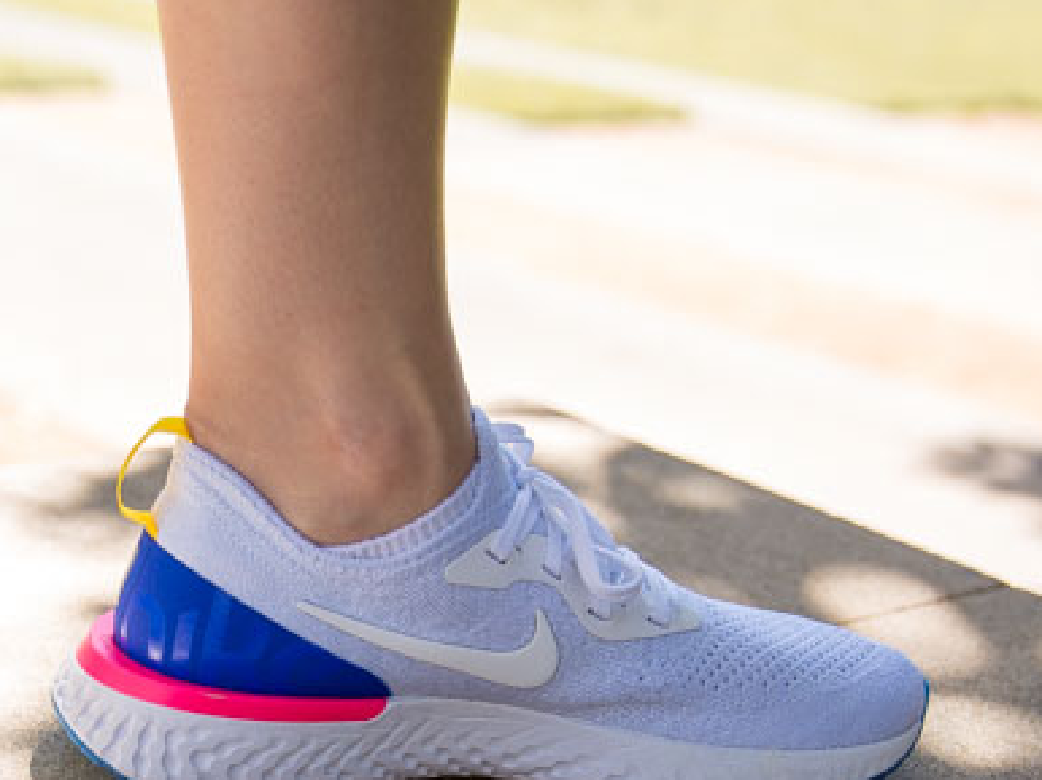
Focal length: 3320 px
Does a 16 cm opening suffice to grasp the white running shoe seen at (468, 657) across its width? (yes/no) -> yes
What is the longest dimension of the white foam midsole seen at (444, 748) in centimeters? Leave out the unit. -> 26.8
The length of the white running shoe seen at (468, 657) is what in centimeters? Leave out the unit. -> 26.0
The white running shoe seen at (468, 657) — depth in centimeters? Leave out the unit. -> 103.4
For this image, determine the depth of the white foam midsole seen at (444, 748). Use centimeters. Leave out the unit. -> 105.9
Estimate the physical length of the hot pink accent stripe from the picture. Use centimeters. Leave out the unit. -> 9.4
